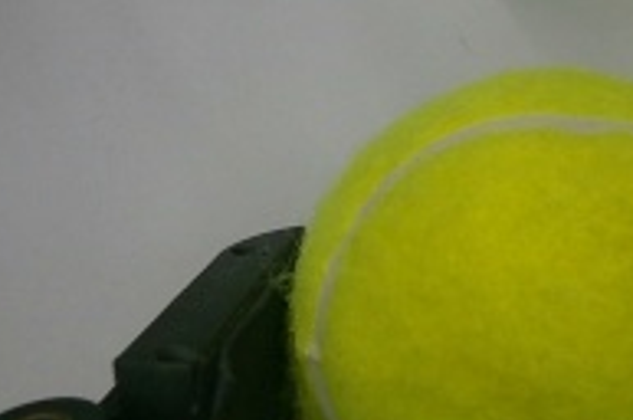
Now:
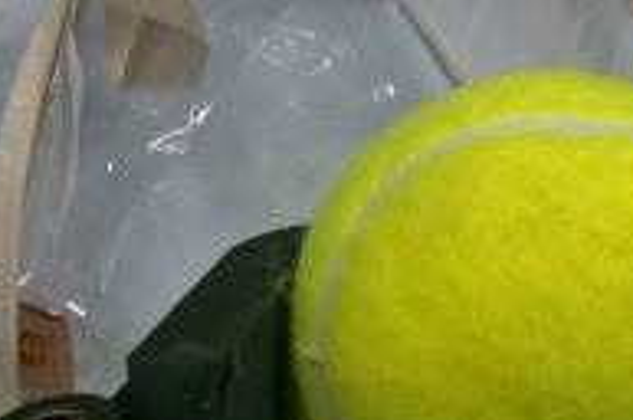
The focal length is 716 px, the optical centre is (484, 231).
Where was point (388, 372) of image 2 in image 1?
moved
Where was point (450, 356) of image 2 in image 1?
moved
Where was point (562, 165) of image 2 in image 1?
moved
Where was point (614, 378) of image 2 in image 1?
moved
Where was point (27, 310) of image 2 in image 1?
out of view
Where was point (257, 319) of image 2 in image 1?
on the gripper
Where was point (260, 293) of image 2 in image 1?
on the gripper
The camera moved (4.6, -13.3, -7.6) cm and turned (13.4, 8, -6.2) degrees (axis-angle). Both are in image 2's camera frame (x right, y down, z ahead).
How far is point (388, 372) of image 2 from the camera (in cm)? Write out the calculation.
In image 1: it moved, so can't triangulate
Depth: about 7.4 cm
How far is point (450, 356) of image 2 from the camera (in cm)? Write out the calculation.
In image 1: it moved, so can't triangulate
Depth: about 7.1 cm
